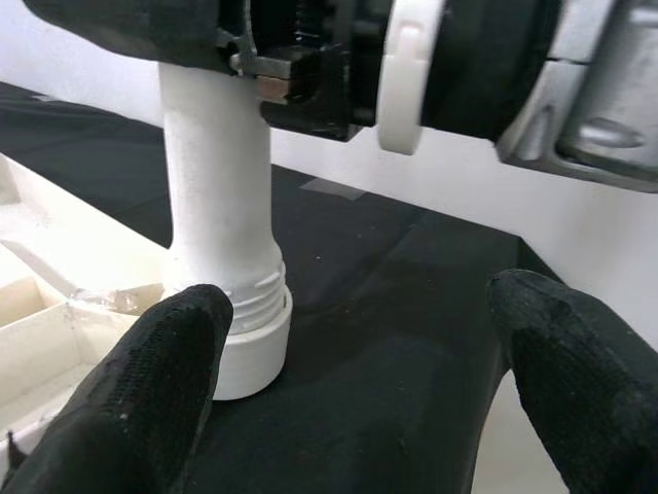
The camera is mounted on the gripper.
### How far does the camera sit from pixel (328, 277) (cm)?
Around 30.1 cm.

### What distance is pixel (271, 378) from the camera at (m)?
Around 0.203 m.

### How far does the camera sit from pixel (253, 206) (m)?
Around 0.162 m.

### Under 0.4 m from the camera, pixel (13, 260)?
Yes.

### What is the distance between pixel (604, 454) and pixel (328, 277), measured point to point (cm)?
Around 24.3 cm.

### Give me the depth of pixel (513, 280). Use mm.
Around 91 mm.

